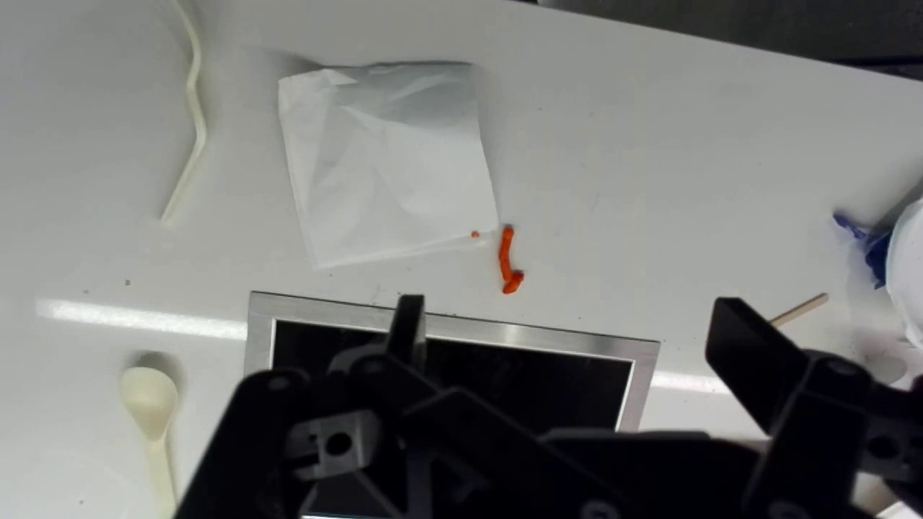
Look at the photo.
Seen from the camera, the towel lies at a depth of 33 centimeters.
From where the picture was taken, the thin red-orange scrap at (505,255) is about 35 centimeters away.
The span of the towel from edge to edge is 12 centimeters.
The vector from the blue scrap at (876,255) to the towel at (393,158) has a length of 34 centimeters.
